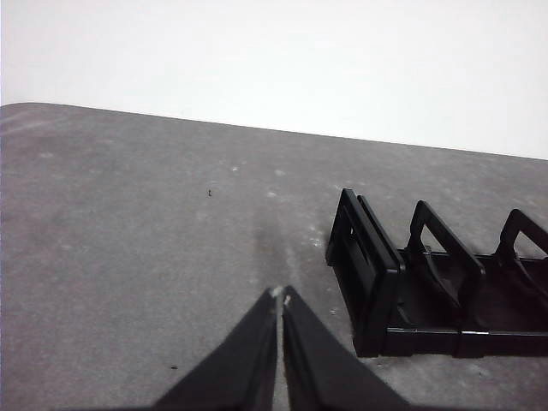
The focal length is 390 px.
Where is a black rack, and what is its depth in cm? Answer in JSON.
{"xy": [415, 299], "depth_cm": 34.0}
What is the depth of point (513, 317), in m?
0.34
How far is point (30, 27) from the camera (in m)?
0.62
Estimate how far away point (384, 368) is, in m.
0.27
